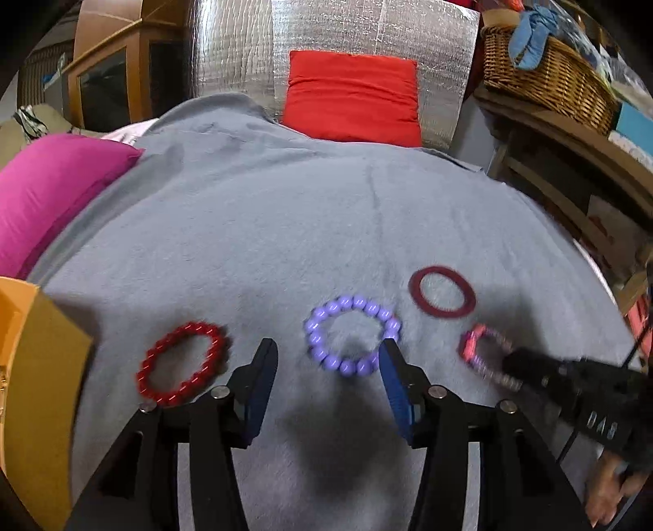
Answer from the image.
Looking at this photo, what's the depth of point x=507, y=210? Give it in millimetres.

328 mm.

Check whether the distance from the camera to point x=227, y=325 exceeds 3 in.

yes

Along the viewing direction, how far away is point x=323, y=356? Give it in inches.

Roughly 5 in.

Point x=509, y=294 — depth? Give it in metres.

Close to 0.19 m.

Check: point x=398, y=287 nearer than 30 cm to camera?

yes

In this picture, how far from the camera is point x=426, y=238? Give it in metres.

Roughly 0.23 m from the viewpoint.

